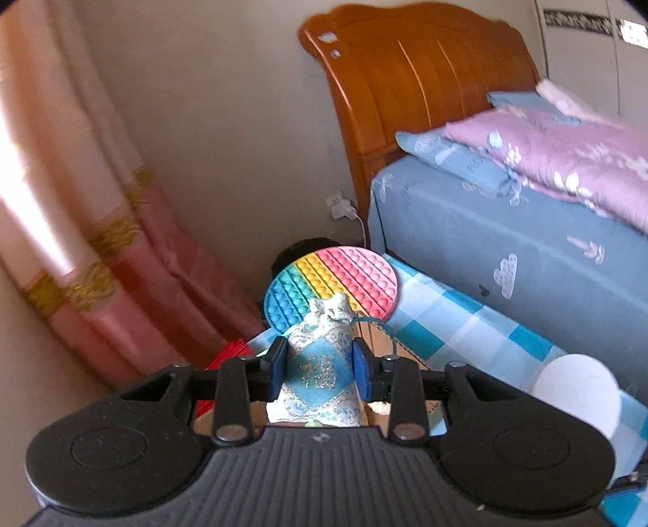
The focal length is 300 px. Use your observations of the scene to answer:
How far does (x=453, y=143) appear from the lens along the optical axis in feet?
2.818

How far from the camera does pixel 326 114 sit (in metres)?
1.019

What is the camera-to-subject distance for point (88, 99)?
1.316ft

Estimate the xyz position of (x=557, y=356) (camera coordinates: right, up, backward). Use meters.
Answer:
(0.281, -0.100, -0.265)

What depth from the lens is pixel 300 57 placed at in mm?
861

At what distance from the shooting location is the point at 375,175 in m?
1.025

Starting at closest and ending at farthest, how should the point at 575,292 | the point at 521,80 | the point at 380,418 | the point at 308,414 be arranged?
the point at 308,414
the point at 380,418
the point at 575,292
the point at 521,80

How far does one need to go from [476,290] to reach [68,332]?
98.3cm

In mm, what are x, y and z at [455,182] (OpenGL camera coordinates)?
(417, 276, -837)

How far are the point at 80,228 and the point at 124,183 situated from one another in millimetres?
200

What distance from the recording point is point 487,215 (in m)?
0.684

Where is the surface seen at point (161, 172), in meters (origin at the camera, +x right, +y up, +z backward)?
(-0.502, 0.314, -0.820)

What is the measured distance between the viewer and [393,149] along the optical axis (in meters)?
1.007

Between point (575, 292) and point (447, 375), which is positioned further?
point (575, 292)

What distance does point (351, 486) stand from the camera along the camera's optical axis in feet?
0.149

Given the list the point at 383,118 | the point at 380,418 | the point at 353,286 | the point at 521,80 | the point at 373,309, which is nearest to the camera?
the point at 380,418

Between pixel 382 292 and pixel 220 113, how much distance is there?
2.603ft

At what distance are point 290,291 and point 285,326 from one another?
71 millimetres

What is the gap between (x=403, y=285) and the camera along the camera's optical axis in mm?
432

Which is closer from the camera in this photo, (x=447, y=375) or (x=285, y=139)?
(x=447, y=375)

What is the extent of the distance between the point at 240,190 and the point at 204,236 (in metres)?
0.203

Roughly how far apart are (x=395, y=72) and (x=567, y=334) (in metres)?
1.015

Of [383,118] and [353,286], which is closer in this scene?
[353,286]
